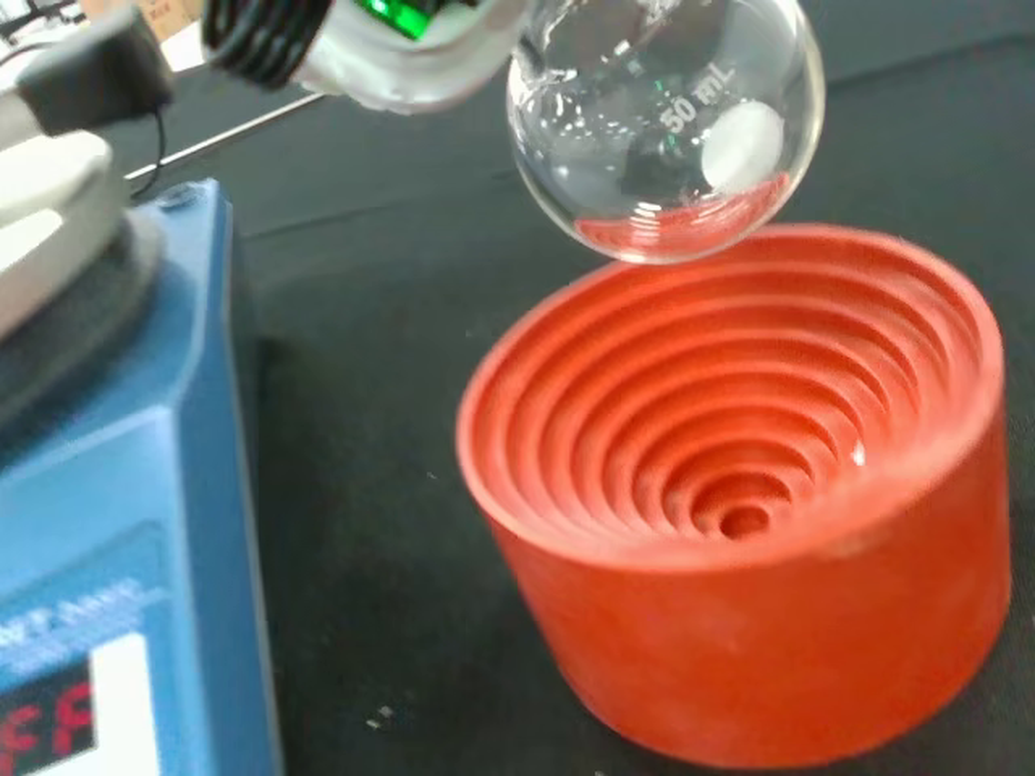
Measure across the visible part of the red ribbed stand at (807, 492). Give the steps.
Actual size ~ 8.1 cm
Endpoints: (509, 565), (1003, 445)
Apparent size = sqrt((1003 - 509)**2 + (565 - 445)**2) = 508 px
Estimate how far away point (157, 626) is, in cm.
16.3
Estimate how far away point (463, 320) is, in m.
0.314
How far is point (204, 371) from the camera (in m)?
0.220
